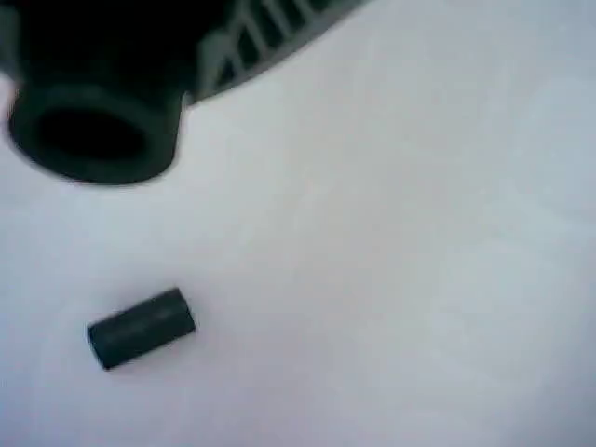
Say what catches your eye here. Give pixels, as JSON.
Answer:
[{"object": "sleeve", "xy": [142, 329]}]

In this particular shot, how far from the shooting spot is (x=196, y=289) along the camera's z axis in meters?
0.338

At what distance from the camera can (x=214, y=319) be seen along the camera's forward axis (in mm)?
332

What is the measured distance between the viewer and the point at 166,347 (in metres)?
0.329

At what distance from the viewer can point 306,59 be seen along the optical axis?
0.380 metres

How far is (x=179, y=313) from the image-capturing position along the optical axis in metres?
0.318
